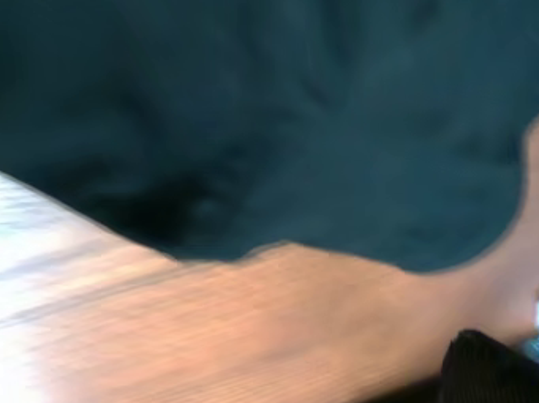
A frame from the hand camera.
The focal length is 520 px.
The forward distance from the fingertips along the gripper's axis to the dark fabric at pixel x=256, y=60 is 90 millimeters.
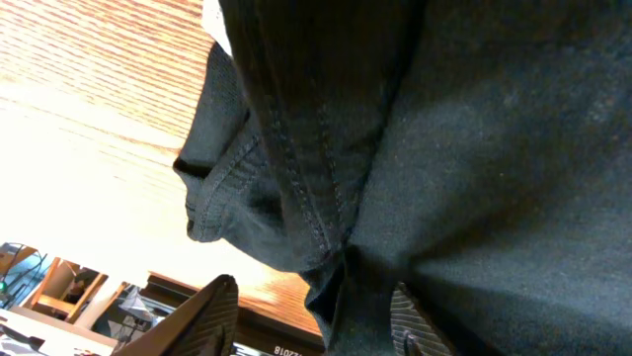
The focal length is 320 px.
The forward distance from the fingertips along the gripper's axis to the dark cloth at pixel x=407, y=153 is 16 millimeters.
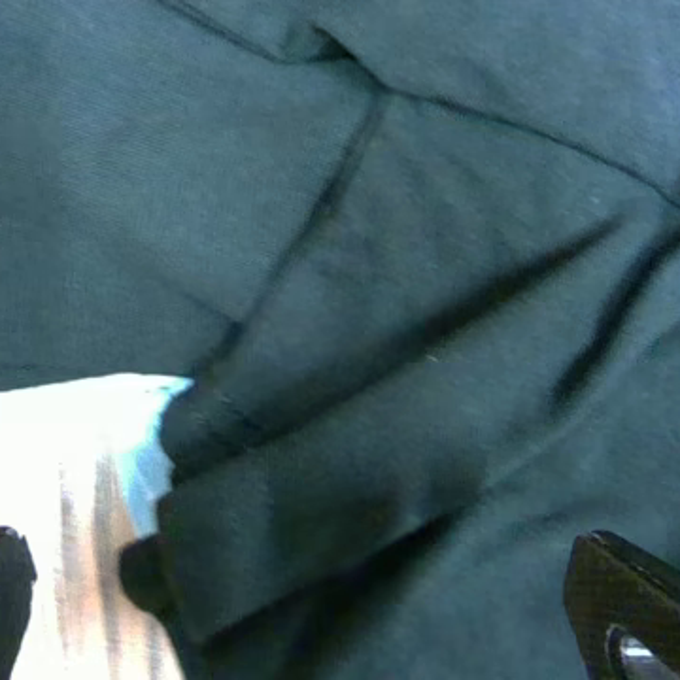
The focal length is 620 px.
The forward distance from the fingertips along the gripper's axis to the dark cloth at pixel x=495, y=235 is 52 millimeters.
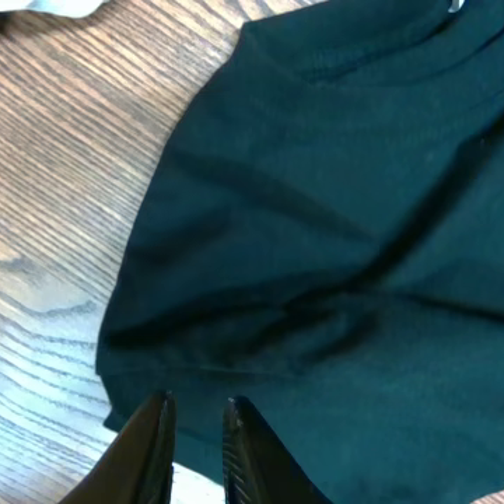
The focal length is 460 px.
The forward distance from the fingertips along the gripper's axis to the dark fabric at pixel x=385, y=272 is 109 millimeters.
